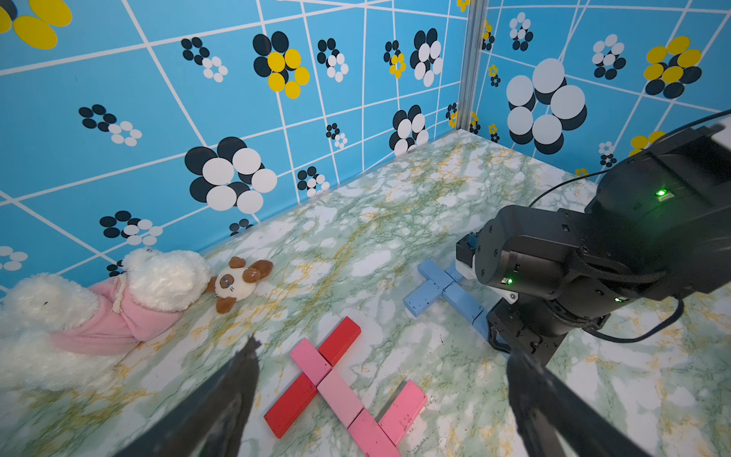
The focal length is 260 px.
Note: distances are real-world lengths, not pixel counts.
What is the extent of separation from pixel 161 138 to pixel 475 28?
2.721 feet

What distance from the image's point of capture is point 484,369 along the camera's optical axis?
0.352m

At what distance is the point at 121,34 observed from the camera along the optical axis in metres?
0.365

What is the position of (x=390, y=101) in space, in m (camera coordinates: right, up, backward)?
(0.037, 0.298, -0.722)

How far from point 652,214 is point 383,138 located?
2.154 ft

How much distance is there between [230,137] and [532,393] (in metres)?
0.589

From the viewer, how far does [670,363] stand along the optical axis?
1.115 ft

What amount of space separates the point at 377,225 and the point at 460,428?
0.355 m

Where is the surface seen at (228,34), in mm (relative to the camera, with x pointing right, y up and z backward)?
(-257, 290, -439)

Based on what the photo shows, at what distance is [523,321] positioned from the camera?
280 millimetres

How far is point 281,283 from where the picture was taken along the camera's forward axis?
47.5 centimetres

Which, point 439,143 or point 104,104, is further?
point 439,143

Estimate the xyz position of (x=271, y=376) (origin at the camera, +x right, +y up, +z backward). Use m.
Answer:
(-0.150, -0.215, -0.362)

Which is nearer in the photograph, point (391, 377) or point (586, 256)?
point (586, 256)

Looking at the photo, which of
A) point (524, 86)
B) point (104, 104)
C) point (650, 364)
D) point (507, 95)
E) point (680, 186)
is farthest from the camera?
point (507, 95)

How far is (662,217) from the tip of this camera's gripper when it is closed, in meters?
0.197

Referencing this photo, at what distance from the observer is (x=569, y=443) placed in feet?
0.213

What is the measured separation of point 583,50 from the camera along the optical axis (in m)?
0.608

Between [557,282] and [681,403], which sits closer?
[557,282]

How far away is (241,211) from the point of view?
0.599 meters

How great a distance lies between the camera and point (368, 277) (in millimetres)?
470

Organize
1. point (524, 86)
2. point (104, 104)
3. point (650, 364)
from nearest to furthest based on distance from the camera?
1. point (650, 364)
2. point (104, 104)
3. point (524, 86)

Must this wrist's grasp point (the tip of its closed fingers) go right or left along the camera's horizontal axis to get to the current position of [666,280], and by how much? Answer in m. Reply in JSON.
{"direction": "right", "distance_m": 0.182}

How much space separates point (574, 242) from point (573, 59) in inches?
26.23

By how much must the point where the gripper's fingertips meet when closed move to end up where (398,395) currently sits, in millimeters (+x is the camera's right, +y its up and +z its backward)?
(27, -172, -241)

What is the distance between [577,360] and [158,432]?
0.459 m

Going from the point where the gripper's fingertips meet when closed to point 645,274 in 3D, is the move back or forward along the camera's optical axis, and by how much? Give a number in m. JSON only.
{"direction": "forward", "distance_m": 0.072}
